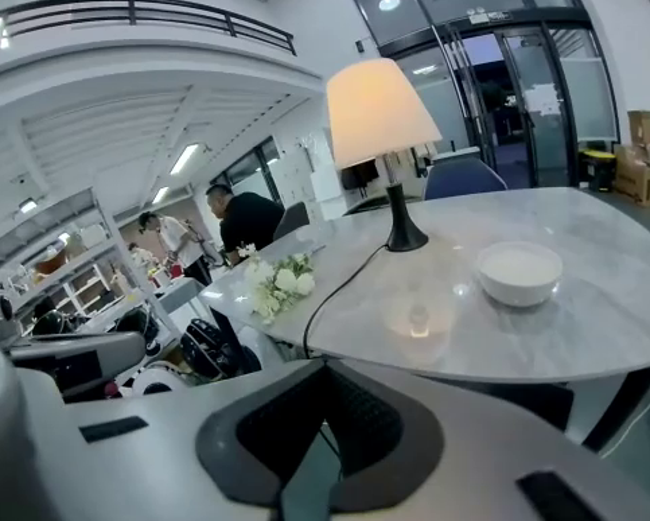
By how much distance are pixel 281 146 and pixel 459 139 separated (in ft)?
10.43

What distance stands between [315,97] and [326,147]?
100.7 cm

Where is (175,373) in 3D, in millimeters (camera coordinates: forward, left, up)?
(998, 921, -697)

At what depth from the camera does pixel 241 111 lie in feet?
10.00

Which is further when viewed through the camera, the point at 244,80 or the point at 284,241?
the point at 244,80

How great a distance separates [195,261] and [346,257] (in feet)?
9.24

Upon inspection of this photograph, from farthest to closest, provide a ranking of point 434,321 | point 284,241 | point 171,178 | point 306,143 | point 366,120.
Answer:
point 171,178
point 306,143
point 284,241
point 366,120
point 434,321

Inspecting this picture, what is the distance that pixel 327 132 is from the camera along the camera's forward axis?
3.03 metres

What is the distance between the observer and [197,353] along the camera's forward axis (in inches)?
41.53

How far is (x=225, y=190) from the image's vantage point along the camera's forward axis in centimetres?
146.4

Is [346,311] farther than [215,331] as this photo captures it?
No

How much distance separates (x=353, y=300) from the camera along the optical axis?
1.047ft

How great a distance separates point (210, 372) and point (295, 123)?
13.142ft

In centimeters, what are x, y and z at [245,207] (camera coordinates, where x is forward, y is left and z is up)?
(143.6, 58.8, 39.1)

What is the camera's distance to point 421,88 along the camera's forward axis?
2316 mm

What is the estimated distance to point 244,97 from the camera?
264.4cm

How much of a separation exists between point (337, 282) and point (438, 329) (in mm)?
215

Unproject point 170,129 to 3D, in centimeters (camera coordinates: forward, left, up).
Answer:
(234.8, 234.2, 198.7)

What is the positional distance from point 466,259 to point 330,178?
3.16 m

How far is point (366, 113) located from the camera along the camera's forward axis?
0.29 m

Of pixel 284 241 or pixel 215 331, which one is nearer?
pixel 284 241

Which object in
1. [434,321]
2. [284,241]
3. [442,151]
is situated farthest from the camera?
[442,151]

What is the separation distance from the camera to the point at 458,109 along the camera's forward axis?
2205 mm
